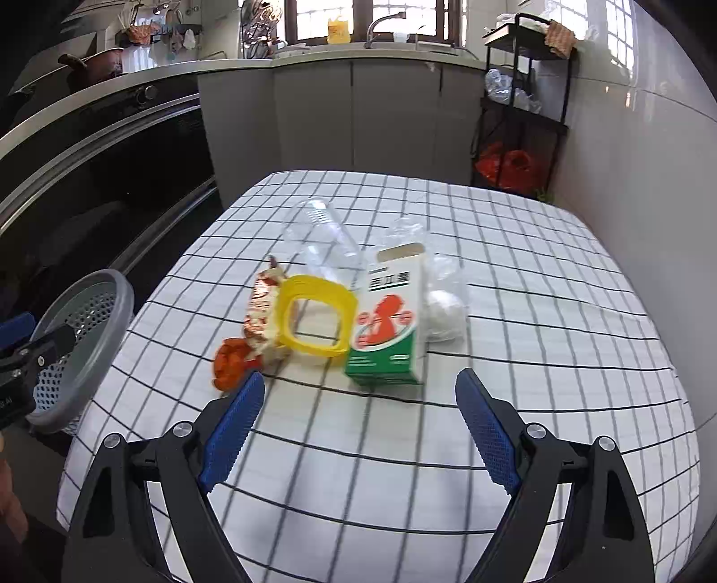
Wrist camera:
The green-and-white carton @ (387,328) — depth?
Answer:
About 19.0 cm.
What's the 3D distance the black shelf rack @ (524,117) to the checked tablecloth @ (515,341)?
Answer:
About 72.9 cm.
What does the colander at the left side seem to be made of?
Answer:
It seems to be made of grey plastic.
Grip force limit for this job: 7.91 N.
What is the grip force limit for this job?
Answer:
The grip force limit is 7.91 N.
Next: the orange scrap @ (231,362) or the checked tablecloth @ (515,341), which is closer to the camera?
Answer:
The orange scrap.
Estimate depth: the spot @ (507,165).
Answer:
About 67.6 cm.
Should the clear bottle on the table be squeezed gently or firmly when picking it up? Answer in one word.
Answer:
Gently
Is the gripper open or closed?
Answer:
Wide open
